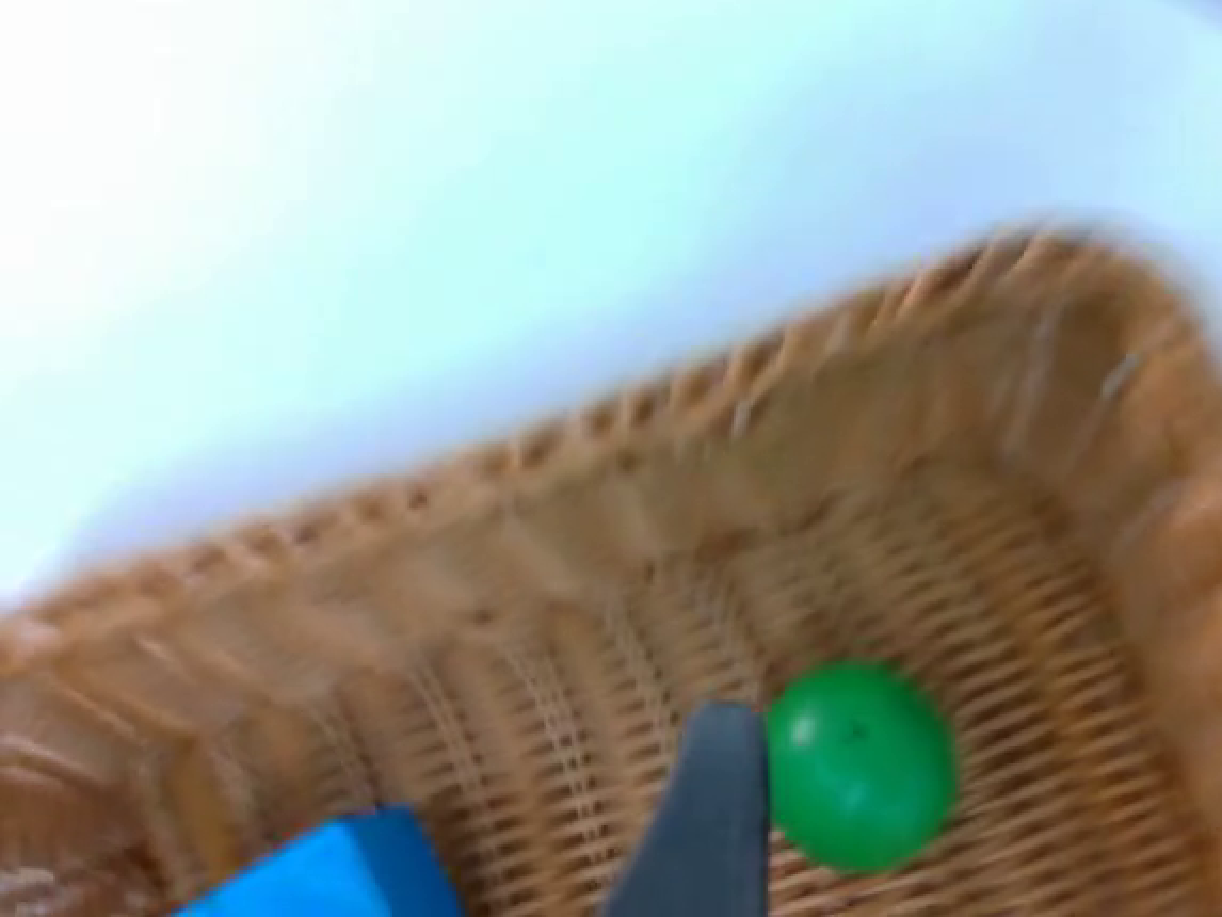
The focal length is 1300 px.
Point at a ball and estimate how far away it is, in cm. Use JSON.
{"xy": [858, 764], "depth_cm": 27.3}
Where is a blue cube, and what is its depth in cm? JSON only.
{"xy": [323, 877], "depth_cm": 25.9}
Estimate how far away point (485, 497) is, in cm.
27.1
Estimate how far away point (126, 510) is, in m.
0.335
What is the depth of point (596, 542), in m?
0.299
